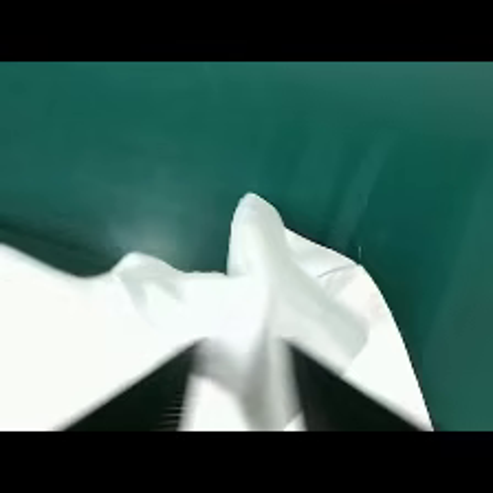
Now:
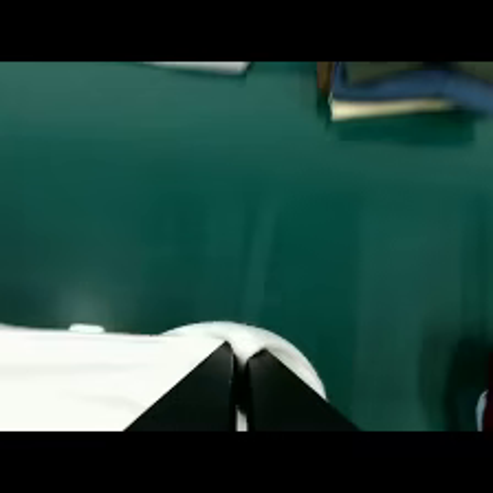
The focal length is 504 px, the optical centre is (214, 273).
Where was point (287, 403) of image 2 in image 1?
on the gripper
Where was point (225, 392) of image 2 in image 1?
on the gripper
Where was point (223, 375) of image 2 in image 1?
on the gripper
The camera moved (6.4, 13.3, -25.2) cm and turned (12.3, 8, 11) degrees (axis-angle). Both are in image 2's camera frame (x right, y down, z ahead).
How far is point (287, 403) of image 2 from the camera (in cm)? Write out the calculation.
Match in image 1: it moves with the camera, so can't triangulate
Depth by eye ≈ 11.6 cm
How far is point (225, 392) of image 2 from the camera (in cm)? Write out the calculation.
Match in image 1: it moves with the camera, so can't triangulate
Depth by eye ≈ 12.8 cm
